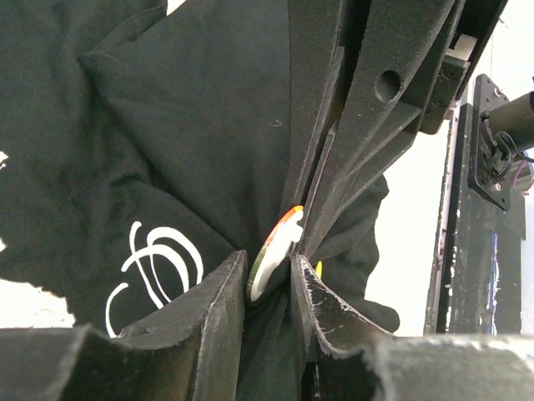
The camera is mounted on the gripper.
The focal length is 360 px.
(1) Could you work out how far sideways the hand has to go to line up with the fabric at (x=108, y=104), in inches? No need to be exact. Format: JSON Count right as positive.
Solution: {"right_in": -4}
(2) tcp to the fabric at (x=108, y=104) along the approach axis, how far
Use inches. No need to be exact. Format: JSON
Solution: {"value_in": 4}
